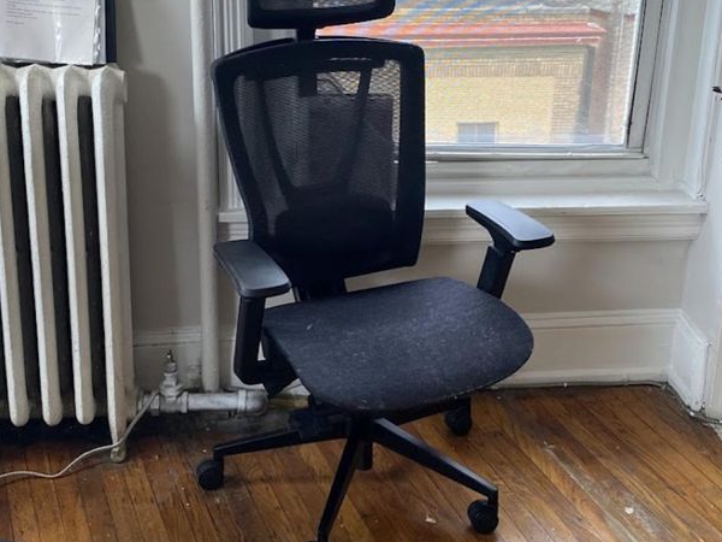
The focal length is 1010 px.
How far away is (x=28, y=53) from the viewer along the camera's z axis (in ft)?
6.72

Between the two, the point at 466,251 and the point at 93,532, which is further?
the point at 466,251

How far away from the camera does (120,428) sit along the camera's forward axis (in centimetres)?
224

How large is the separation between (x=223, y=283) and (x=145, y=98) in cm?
48

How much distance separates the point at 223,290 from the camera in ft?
7.94

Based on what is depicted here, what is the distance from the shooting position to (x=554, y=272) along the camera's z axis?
2.50 metres

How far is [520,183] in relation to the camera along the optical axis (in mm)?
2480

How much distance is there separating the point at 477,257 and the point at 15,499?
1171 millimetres

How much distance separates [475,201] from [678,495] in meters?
0.77

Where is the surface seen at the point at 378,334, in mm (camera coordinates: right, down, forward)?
(33, 118, 1886)

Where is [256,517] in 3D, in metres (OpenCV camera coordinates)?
(-0.21, 0.51, 2.08)

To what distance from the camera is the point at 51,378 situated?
2.15m

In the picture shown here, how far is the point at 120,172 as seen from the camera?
2099 mm

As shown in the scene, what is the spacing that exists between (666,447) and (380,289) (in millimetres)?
809

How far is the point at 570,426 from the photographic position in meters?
2.43

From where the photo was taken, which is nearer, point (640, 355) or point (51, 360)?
point (51, 360)

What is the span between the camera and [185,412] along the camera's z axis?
2429 mm

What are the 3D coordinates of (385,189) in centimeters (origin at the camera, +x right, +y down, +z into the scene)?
(5, -17, 208)

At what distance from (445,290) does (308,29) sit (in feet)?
1.95

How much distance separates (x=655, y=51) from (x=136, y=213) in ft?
4.24

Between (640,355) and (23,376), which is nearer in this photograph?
(23,376)
